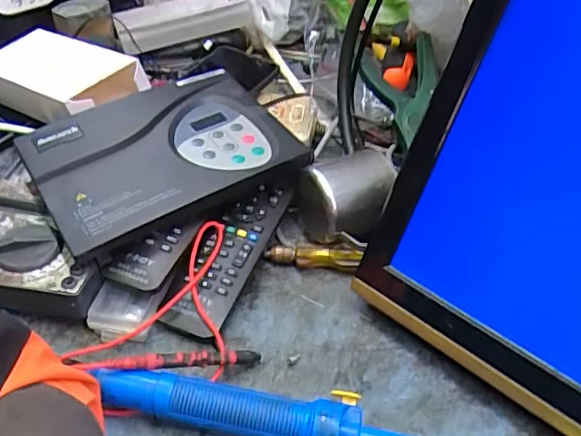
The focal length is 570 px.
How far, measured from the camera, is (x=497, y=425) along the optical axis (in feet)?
1.194

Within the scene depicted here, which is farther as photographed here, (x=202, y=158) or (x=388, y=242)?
(x=202, y=158)

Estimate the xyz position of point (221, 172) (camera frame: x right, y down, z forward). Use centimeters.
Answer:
(-5.4, -3.5, 44.9)

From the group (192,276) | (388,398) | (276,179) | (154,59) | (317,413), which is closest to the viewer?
(317,413)

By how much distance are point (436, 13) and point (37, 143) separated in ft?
1.169

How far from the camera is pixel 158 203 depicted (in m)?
0.421

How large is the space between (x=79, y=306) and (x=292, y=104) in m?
0.286

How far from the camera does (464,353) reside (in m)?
0.371

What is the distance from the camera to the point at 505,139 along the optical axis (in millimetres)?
498

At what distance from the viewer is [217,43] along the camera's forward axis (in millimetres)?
680

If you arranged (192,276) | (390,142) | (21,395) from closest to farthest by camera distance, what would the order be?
(21,395), (192,276), (390,142)

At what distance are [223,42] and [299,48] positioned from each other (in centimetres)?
9.9

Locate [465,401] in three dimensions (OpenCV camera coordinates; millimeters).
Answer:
(116, 121, 377)

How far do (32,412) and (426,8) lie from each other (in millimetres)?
435

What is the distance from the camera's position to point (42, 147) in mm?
464

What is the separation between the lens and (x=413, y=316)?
38.8cm

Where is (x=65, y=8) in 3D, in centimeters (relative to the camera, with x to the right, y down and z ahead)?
(-24.3, -22.7, 62.6)

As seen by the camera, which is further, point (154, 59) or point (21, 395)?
point (154, 59)

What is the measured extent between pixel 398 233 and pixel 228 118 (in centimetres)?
18.4

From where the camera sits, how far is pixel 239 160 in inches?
18.06

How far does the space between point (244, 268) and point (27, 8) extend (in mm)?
406

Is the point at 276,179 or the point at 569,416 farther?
the point at 276,179

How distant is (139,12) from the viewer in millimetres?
652
